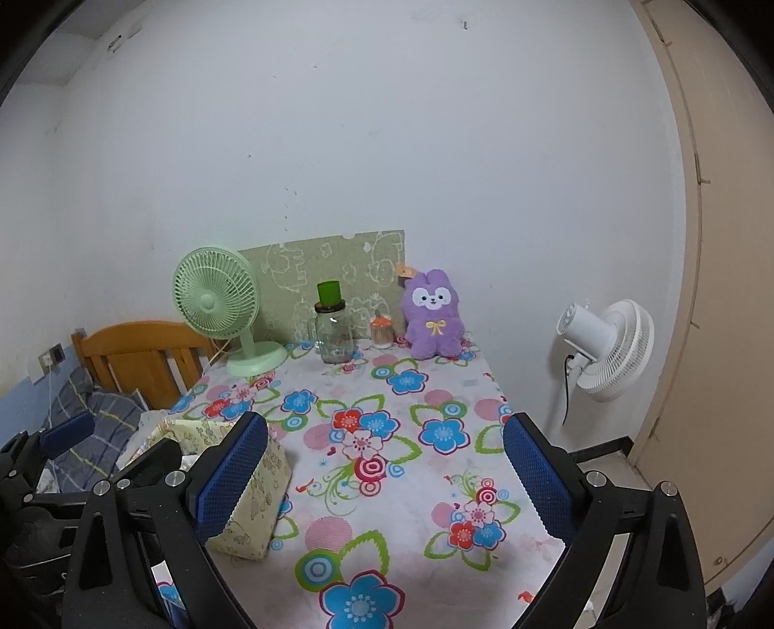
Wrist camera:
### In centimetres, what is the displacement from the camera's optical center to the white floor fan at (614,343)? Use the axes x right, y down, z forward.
58.9, 3.1, 59.8

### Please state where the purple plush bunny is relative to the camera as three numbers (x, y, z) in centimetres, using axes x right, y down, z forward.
10.3, -6.3, 68.7

